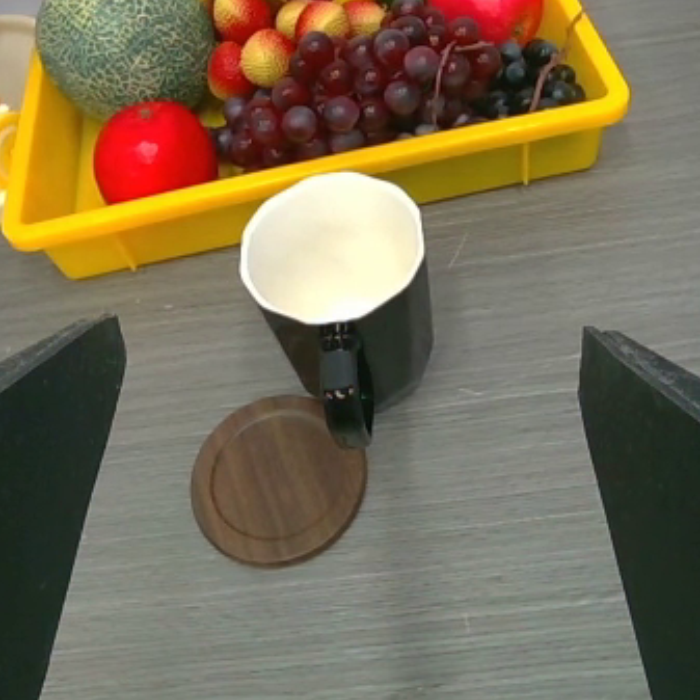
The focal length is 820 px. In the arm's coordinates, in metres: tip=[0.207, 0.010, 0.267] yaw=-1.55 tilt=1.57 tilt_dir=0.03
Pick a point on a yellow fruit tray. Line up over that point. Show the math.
Yellow fruit tray: pixel (123, 237)
Going straight down, the gripper lands at: (459, 671)
Gap right in the picture ≈ -0.179 m
Gap up in the picture ≈ 0.230 m
Picture right, in the arm's axes = (cos(yaw), sin(yaw)) = (cos(-1.55), sin(-1.55)) = (0.021, -1.000)
Picture up, in the arm's axes = (-sin(yaw), cos(yaw)) = (1.000, 0.021)
Move = gap right * picture right + gap up * picture up = -0.179 * (0.021, -1.000) + 0.230 * (1.000, 0.021) = (0.226, 0.184) m
Goal = tip + move = (0.207, 0.010) + (0.226, 0.184) = (0.433, 0.194) m
Distance to move = sqrt(0.226^2 + 0.184^2) = 0.291 m
Lined up before moving (within 0.02 m)? 0.291 >= 0.02, so no
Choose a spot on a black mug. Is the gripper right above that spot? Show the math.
Black mug: pixel (331, 248)
Going straight down, the gripper lands at: (459, 671)
Gap right in the picture ≈ -0.042 m
Gap up in the picture ≈ 0.166 m
Picture right, in the arm's axes = (cos(yaw), sin(yaw)) = (cos(-1.55), sin(-1.55)) = (0.021, -1.000)
Picture up, in the arm's axes = (-sin(yaw), cos(yaw)) = (1.000, 0.021)
Move = gap right * picture right + gap up * picture up = -0.042 * (0.021, -1.000) + 0.166 * (1.000, 0.021) = (0.165, 0.045) m
Goal = tip + move = (0.207, 0.010) + (0.165, 0.045) = (0.372, 0.055) m
Distance to move = sqrt(0.165^2 + 0.045^2) = 0.171 m
Lined up (within 0.02 m)? 0.171 >= 0.02, so no
